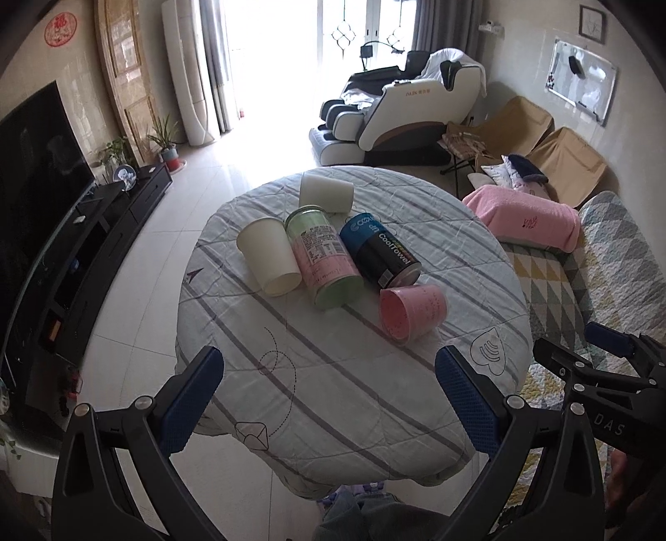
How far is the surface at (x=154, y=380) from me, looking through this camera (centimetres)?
89.1
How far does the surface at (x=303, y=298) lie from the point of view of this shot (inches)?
13.3
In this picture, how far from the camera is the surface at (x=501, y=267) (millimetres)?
373
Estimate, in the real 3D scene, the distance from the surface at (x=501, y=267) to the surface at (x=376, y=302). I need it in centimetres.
24.6
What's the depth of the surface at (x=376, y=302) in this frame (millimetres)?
337
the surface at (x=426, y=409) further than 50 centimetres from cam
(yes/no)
no
